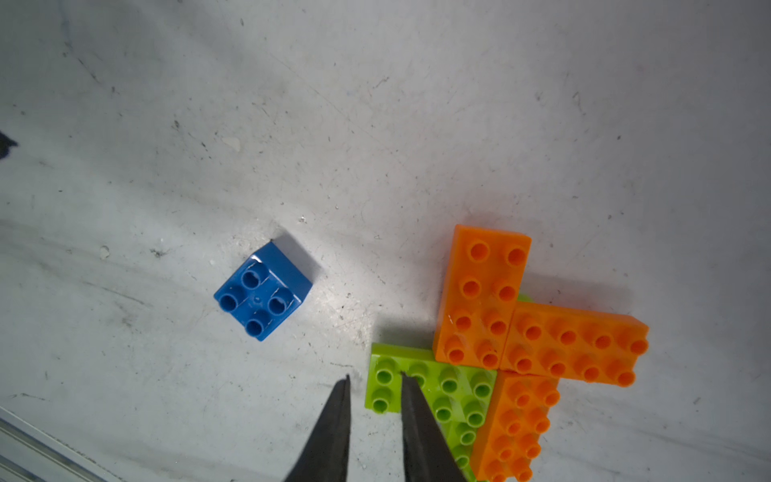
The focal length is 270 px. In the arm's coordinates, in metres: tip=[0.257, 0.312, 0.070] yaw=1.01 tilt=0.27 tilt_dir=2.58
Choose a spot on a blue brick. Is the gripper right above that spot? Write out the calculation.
Blue brick: pixel (261, 295)
Spot straight below the gripper: (380, 318)
Gap right in the image ≈ -0.057 m
Gap up in the image ≈ 0.020 m
Image right, in the arm's axes = (cos(yaw), sin(yaw)) = (cos(1.01), sin(1.01)) = (0.532, 0.847)
Image up, in the arm's axes = (-sin(yaw), cos(yaw)) = (-0.847, 0.532)
Move = gap right * image right + gap up * image up = -0.057 * (0.532, 0.847) + 0.020 * (-0.847, 0.532) = (-0.047, -0.038) m
Goal = tip + move = (0.257, 0.312) + (-0.047, -0.038) = (0.210, 0.274) m
Distance to move = sqrt((-0.047)^2 + (-0.038)^2) = 0.060 m
Lined up (within 0.02 m)? 0.060 >= 0.02, so no
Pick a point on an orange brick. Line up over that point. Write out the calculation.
Orange brick: pixel (488, 255)
Spot straight below the gripper: (380, 318)
Gap right in the image ≈ 0.046 m
Gap up in the image ≈ 0.041 m
Image right, in the arm's axes = (cos(yaw), sin(yaw)) = (cos(1.01), sin(1.01)) = (0.532, 0.847)
Image up, in the arm's axes = (-sin(yaw), cos(yaw)) = (-0.847, 0.532)
Move = gap right * image right + gap up * image up = 0.046 * (0.532, 0.847) + 0.041 * (-0.847, 0.532) = (-0.010, 0.061) m
Goal = tip + move = (0.257, 0.312) + (-0.010, 0.061) = (0.247, 0.373) m
Distance to move = sqrt((-0.010)^2 + 0.061^2) = 0.062 m
Lined up before moving (within 0.02 m)? 0.062 >= 0.02, so no
